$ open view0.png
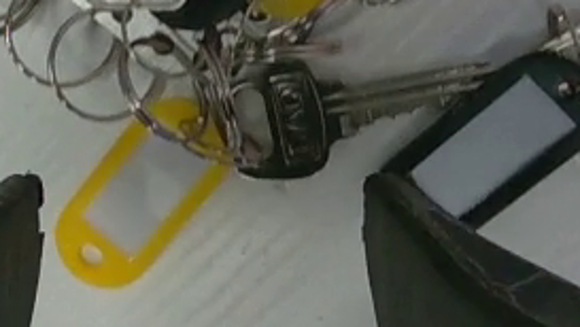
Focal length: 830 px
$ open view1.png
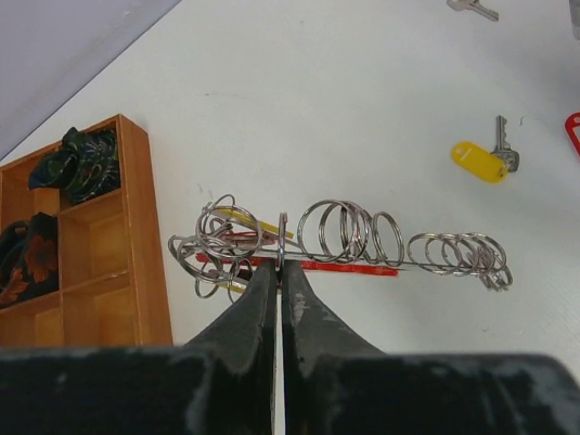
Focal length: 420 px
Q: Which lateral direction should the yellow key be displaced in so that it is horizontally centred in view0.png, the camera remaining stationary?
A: Right
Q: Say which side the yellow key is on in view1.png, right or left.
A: Right
